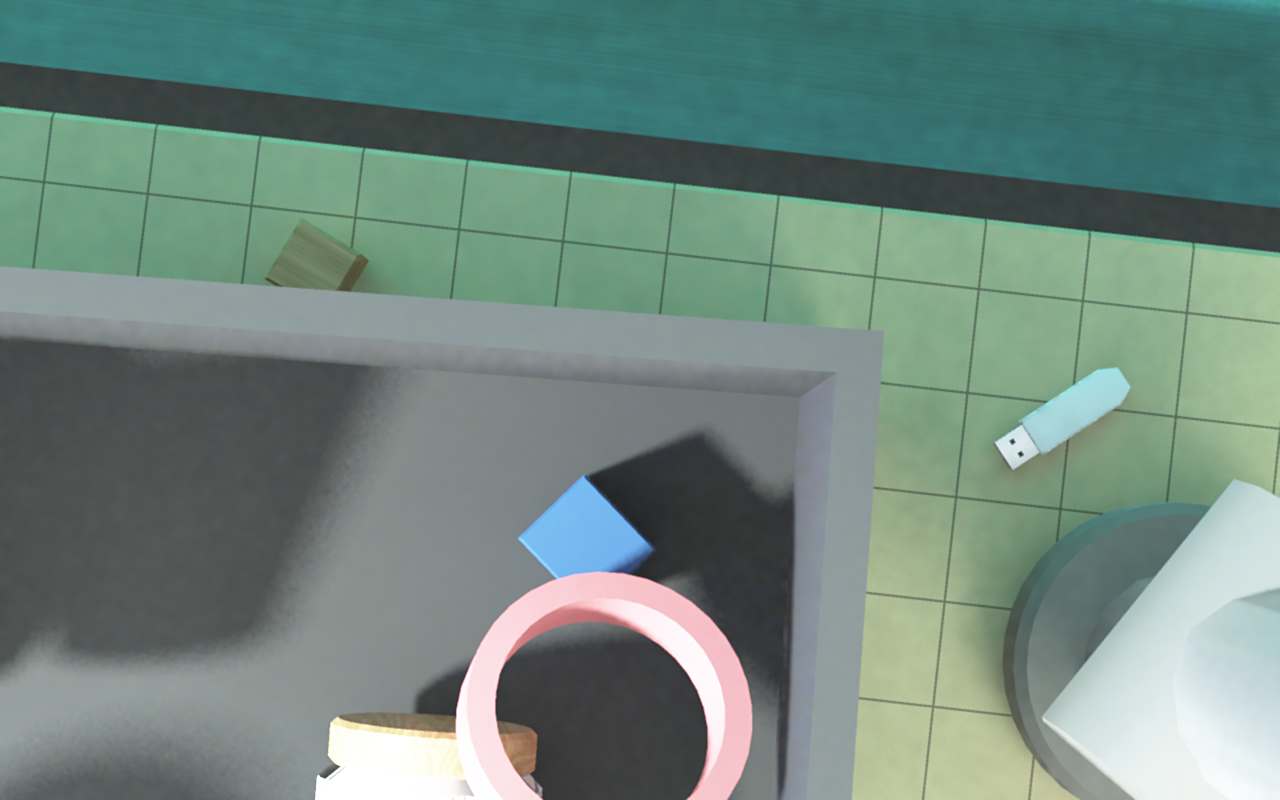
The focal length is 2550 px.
Guess how far the cube seen at (316, 261) is from the lens.
(1) 394.5 cm
(2) 828.5 cm
(3) 89.4 cm
(4) 187.8 cm
=> (3) 89.4 cm
Guess how far the plug seen at (1063, 416) is from the lens.
(1) 365.6 cm
(2) 90.9 cm
(3) 733.1 cm
(4) 182.3 cm
=> (2) 90.9 cm
Guess how far the block seen at (586, 535) is from the lens.
(1) 281.7 cm
(2) 87.5 cm
(3) 190.8 cm
(4) 129.2 cm
=> (2) 87.5 cm
Guess how far the jar seen at (410, 758) is from the lens.
(1) 83.6 cm
(2) 45.8 cm
=> (1) 83.6 cm
